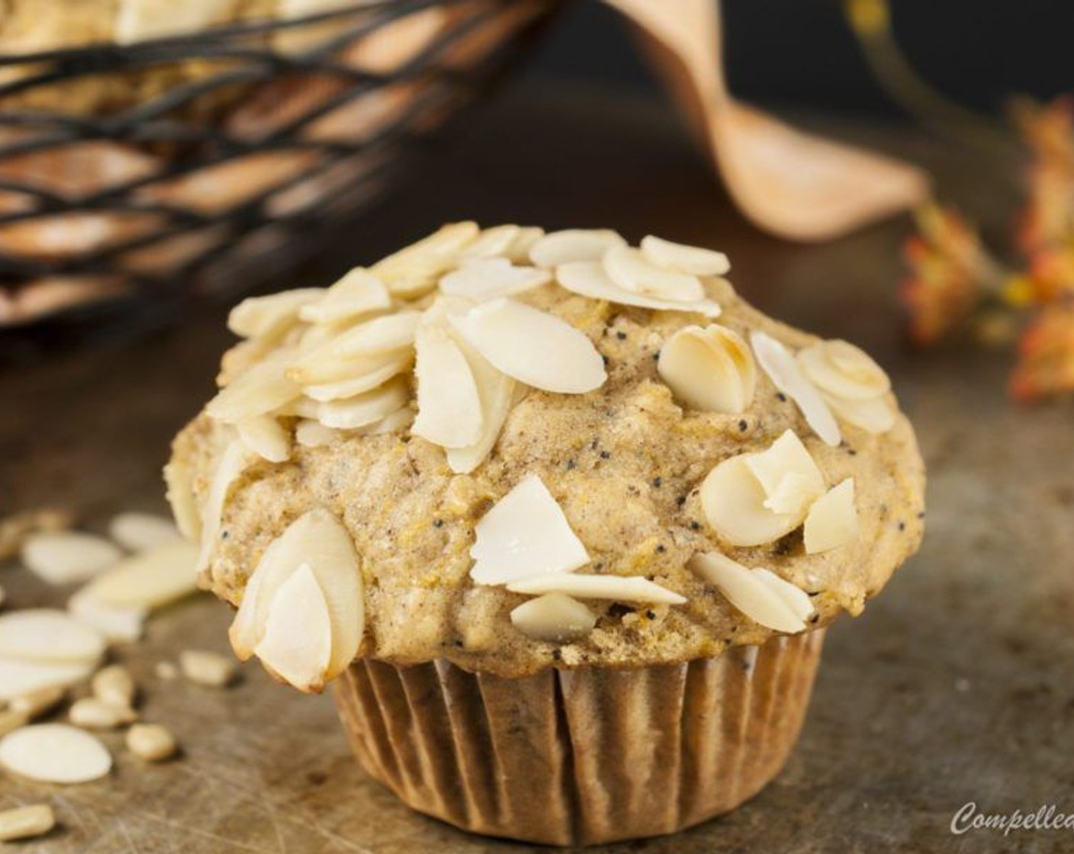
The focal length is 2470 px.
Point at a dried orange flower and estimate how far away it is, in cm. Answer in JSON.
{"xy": [944, 273], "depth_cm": 39.8}
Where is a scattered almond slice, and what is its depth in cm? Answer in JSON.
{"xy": [597, 588], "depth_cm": 25.2}
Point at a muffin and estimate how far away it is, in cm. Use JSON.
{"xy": [547, 523], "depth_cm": 25.6}
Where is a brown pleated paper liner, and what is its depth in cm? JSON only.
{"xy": [581, 741], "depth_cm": 27.0}
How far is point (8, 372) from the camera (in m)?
0.392
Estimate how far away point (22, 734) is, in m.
0.295
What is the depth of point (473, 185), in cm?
47.6
